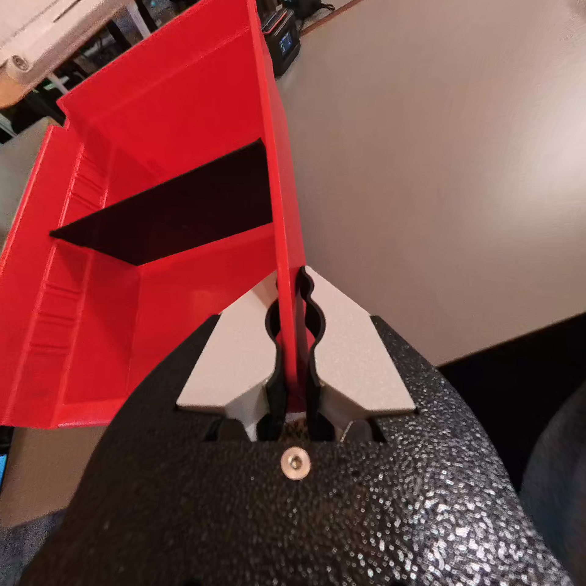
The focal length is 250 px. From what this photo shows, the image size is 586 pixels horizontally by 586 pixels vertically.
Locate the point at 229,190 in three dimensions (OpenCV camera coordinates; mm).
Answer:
(-46, -74, 178)

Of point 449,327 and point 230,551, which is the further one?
point 449,327

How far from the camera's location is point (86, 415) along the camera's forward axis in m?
0.171

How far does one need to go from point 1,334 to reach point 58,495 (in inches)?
7.17

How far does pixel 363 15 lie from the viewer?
15.95 inches

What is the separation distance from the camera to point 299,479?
48 mm

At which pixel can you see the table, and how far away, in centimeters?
(444,158), 25.2 centimeters

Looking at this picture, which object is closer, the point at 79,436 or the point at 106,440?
the point at 106,440

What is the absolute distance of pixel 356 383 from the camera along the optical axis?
0.230ft

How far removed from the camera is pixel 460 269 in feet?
0.674

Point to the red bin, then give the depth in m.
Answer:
(177, 127), 0.254 m

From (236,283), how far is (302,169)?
0.184m

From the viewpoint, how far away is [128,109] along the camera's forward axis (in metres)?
0.236

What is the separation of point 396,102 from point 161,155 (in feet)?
0.949

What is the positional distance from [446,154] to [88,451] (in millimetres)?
468

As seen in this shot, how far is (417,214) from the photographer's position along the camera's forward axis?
0.776 feet

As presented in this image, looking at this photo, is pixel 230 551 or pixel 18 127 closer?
pixel 230 551

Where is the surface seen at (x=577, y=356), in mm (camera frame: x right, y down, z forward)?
(287, 64, 247)

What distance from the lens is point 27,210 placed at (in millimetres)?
192
